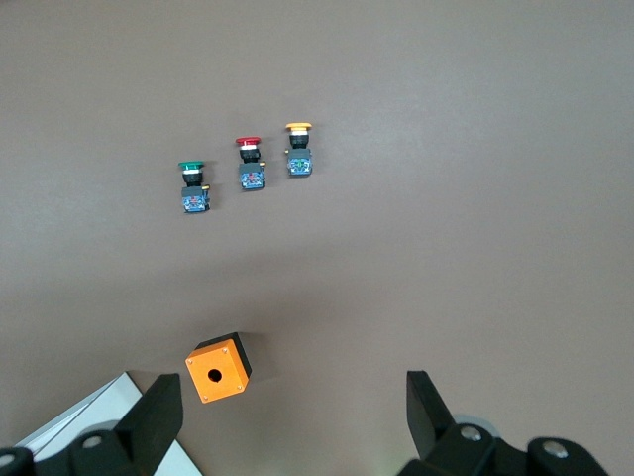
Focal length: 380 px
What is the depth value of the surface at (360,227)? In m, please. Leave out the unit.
0.624
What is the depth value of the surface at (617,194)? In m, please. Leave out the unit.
0.604
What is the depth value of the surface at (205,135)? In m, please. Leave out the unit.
0.608
